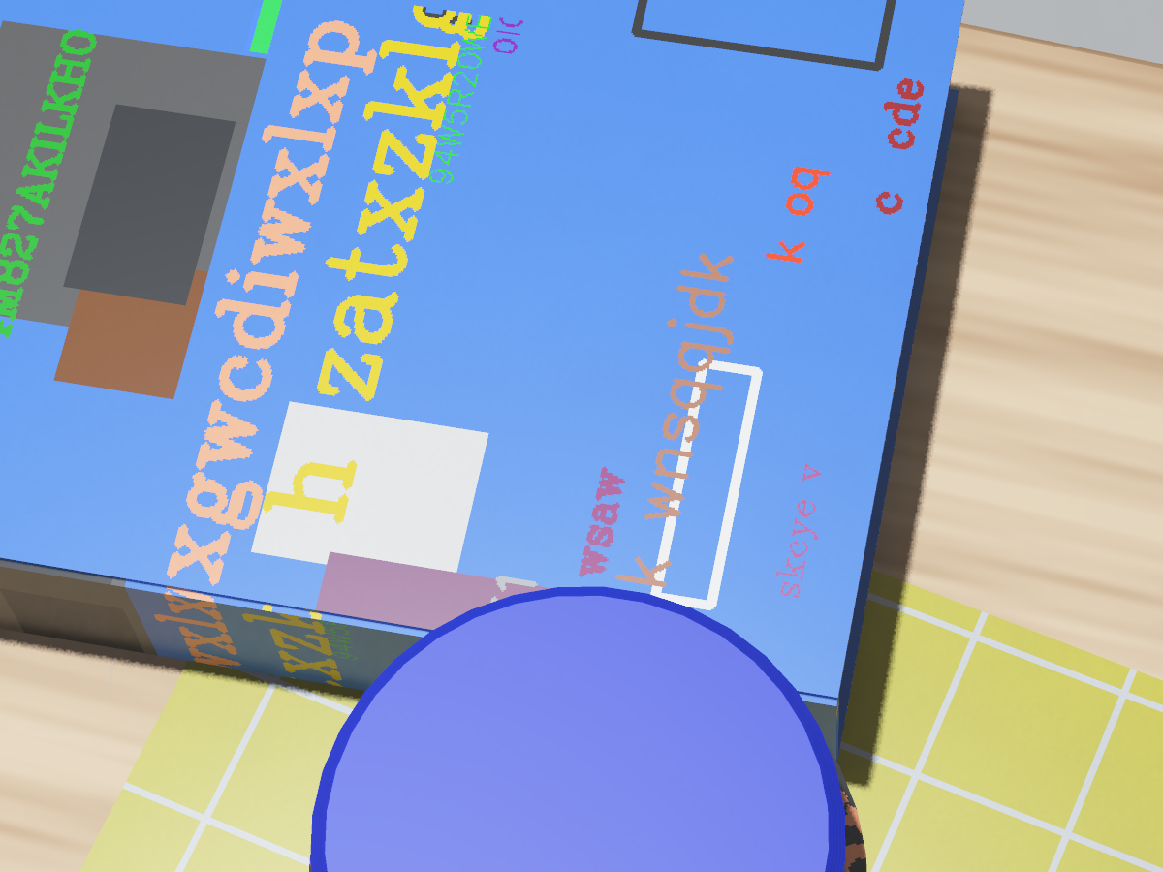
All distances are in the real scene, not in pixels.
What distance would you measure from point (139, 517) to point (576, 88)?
0.096 m

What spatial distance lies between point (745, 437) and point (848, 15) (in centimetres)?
7.4

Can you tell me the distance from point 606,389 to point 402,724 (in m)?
0.117

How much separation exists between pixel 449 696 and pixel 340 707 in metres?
0.122

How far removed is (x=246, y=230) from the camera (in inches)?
21.22

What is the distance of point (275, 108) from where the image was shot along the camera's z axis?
21.56 inches

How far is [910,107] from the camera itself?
1.774 ft

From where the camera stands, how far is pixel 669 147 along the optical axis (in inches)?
21.27

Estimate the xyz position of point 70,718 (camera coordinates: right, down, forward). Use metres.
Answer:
(-0.079, 0.044, 0.540)

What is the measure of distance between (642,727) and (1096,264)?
17.6 cm

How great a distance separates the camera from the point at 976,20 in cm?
129.9

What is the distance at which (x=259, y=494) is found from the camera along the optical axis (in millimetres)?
521

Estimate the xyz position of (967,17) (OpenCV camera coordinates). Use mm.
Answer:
(143, -155, 1300)

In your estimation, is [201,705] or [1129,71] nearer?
[201,705]

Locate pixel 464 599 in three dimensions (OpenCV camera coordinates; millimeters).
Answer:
(-17, 24, 512)

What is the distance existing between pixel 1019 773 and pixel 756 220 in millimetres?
93

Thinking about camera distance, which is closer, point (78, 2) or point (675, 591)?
point (675, 591)

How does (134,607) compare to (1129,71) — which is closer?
(134,607)

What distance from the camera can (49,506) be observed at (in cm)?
52.2

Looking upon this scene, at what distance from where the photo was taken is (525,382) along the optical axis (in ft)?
1.724

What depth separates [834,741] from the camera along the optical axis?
51.6 centimetres
